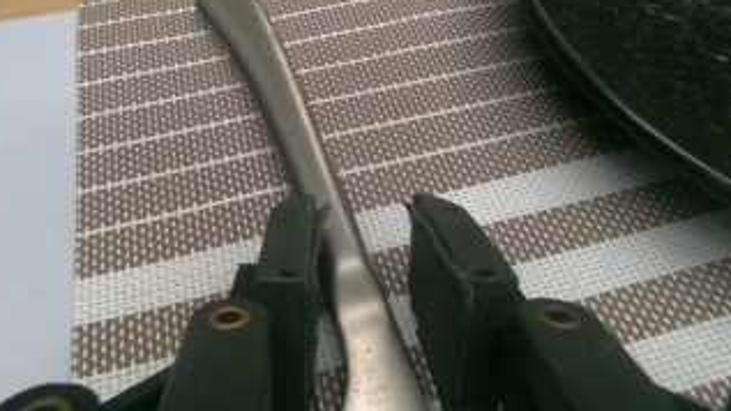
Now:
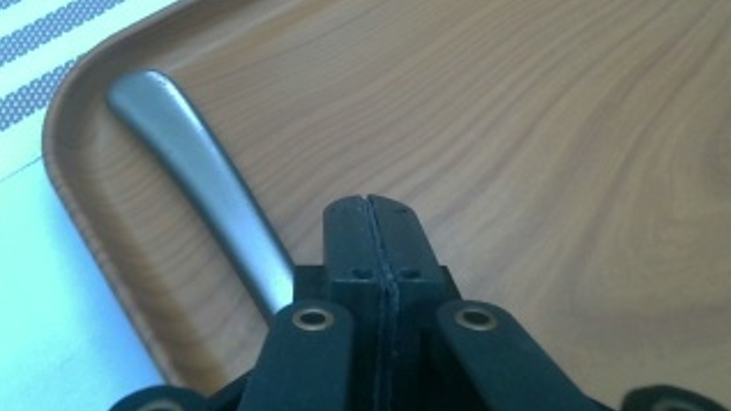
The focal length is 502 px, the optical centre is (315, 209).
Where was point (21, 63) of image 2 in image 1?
out of view
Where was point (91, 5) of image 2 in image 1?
out of view
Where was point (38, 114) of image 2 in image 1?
out of view
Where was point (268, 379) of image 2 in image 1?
on the gripper
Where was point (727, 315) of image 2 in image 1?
out of view
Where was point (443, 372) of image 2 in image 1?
on the gripper
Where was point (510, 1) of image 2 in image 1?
out of view
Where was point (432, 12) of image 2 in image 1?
out of view
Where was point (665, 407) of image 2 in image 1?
on the gripper
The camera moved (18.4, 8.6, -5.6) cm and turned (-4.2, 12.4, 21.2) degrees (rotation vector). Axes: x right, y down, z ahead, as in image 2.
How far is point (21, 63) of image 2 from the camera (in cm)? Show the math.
In image 1: out of view, so can't triangulate
Depth ≈ 14.7 cm
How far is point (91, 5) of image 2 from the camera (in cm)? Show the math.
In image 1: out of view, so can't triangulate
Depth ≈ 15.7 cm
